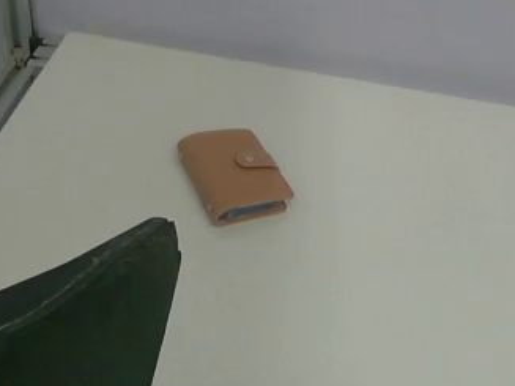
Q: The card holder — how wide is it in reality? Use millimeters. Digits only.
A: 80
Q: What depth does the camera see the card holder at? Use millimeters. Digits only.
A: 562
